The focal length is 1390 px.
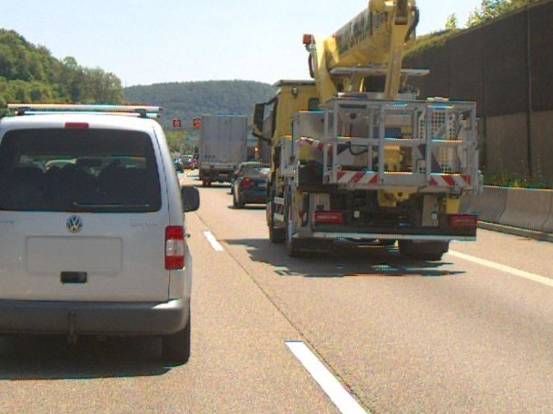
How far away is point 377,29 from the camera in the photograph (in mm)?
19877

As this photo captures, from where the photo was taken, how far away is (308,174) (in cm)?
2091

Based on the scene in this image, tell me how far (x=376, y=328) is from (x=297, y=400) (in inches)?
152

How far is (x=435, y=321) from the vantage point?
13.5m

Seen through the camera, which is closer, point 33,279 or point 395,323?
point 33,279

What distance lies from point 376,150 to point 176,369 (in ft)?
39.1

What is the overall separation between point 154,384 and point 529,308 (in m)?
6.49

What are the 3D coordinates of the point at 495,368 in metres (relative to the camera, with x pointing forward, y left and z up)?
(10.45, -1.61, -1.13)

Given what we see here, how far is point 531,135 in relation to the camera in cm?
3804

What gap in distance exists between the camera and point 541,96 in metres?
37.1

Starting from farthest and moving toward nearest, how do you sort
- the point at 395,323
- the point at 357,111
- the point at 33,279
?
the point at 357,111, the point at 395,323, the point at 33,279

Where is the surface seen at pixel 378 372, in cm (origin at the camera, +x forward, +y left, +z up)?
(1013, -73, -113)

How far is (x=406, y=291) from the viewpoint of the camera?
645 inches

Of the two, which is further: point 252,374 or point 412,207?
point 412,207

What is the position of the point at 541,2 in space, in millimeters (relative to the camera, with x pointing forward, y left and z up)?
(36726, -6875, 5115)

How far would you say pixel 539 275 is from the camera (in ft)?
61.8

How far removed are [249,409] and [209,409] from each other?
243 millimetres

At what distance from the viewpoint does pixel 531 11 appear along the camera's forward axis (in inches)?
1479

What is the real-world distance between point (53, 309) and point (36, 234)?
0.51m

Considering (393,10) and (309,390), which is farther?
(393,10)

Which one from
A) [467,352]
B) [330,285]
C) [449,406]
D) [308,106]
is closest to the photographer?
[449,406]

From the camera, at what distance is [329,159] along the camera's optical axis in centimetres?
2170

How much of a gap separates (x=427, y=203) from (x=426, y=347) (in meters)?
9.95
